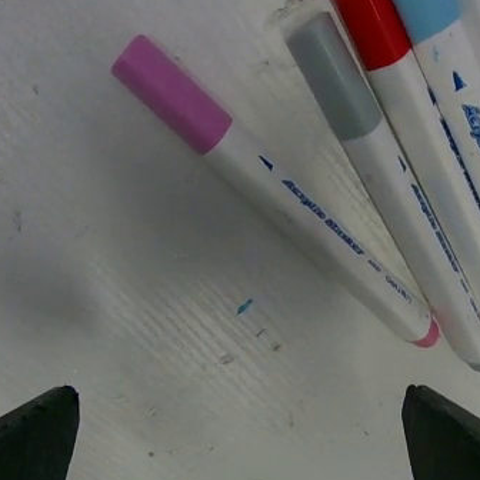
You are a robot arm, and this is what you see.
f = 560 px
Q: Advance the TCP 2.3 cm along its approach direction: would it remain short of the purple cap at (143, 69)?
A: Yes
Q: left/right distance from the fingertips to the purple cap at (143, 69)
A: Left: 2.4 cm
